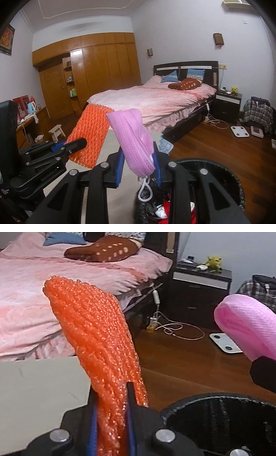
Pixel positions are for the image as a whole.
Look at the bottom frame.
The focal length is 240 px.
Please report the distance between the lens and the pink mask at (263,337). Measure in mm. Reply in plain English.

From the lens, the pink mask at (263,337) is about 129 millimeters away.

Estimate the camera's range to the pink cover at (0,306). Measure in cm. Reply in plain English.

The camera is separated from the pink cover at (0,306) by 76.7 centimeters.

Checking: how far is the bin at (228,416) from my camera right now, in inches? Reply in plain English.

The distance from the camera to the bin at (228,416) is 18.3 inches.

